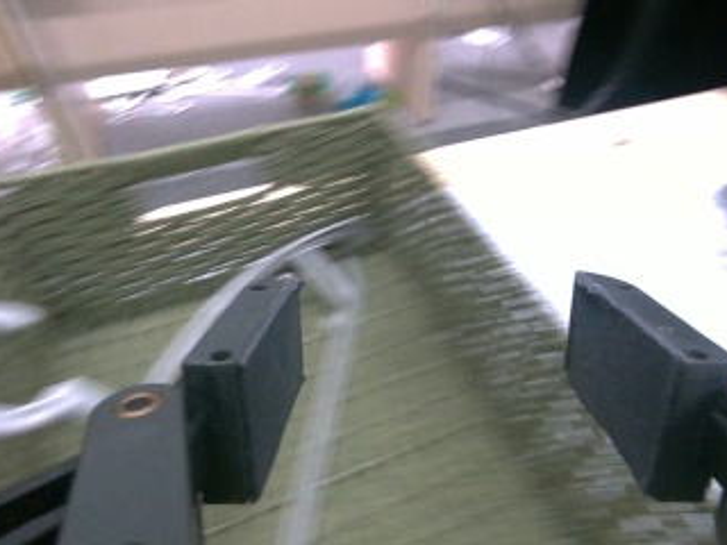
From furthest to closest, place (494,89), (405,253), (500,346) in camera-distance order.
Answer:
1. (494,89)
2. (405,253)
3. (500,346)

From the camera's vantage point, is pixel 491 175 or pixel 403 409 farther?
pixel 491 175

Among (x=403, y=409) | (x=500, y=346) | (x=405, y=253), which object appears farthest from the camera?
(x=405, y=253)

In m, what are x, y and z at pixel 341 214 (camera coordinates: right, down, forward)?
(-0.016, -0.044, 0.381)

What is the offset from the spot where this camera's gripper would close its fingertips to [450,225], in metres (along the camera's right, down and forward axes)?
(0.035, -0.035, 0.181)

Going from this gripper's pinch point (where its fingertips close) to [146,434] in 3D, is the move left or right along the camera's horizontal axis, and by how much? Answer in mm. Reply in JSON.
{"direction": "left", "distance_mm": 44}

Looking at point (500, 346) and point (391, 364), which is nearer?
point (500, 346)

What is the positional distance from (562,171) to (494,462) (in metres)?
0.346

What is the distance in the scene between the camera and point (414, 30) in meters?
1.627

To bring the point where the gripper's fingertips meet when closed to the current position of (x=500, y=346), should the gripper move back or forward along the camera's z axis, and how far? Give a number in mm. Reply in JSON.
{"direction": "forward", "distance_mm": 160}

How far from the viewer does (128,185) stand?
1.051 ft

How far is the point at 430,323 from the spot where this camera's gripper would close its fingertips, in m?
0.245

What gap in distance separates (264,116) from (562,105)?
978 mm

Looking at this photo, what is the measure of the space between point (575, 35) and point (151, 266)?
1358mm

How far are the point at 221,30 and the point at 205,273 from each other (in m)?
1.319

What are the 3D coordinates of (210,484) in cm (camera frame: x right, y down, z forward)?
(-2.3, 3.2, 7.6)

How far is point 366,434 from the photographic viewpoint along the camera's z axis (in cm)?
30.2

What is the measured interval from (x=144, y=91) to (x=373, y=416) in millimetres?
2001

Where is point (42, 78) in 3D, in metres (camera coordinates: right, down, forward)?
(-0.822, -0.499, 1.317)

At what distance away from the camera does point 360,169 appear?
0.361m

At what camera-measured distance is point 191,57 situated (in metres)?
1.474

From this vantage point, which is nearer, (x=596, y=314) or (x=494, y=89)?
(x=596, y=314)

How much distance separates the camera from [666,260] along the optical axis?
1.346 ft

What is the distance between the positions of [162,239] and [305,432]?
0.546 ft

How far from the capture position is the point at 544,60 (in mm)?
1865

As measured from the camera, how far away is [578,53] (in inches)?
52.40

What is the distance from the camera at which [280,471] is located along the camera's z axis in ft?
0.941
